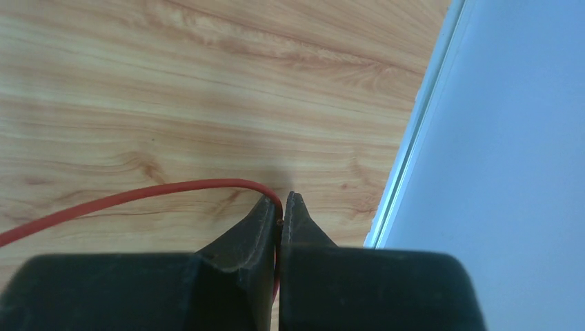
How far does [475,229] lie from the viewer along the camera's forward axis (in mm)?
222

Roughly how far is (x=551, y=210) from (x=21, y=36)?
0.897ft

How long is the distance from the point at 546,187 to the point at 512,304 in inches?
3.24

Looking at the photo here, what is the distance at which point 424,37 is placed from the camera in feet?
0.543

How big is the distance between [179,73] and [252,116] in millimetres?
35

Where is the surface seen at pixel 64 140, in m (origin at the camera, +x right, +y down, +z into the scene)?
(-0.079, -0.008, 0.103)

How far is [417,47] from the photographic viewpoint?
16.5 centimetres

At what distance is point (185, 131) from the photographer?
0.122 metres

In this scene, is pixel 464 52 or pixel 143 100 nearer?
pixel 143 100

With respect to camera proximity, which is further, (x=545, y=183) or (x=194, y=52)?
(x=545, y=183)

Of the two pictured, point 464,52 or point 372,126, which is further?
point 464,52

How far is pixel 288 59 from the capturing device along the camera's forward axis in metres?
0.132

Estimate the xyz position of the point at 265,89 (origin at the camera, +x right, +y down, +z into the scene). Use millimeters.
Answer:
(-10, -33, 132)

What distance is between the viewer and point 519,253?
0.198m

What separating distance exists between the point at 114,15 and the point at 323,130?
0.100 meters

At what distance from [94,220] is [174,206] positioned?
0.030 meters

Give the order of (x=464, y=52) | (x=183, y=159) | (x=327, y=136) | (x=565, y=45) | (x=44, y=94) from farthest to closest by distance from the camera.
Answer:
(x=464, y=52)
(x=565, y=45)
(x=327, y=136)
(x=183, y=159)
(x=44, y=94)

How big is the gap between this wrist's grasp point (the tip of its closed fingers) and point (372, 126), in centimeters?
7.0

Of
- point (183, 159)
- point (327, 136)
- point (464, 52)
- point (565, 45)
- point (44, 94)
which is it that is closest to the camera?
point (44, 94)

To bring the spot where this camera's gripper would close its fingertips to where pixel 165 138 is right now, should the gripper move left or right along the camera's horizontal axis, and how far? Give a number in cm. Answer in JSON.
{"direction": "left", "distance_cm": 4.4}

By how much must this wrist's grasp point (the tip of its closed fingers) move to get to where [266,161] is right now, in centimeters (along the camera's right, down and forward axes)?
(-0.5, -1.9, -0.4)

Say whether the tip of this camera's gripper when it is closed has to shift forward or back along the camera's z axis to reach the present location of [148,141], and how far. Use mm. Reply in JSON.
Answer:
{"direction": "back", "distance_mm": 33}

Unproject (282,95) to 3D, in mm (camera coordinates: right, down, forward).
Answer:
(-3, -32, 137)

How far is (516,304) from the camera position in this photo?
0.648 ft

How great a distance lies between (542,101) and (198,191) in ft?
0.726

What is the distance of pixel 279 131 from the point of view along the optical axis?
0.143m

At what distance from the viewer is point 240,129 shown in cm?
13.3
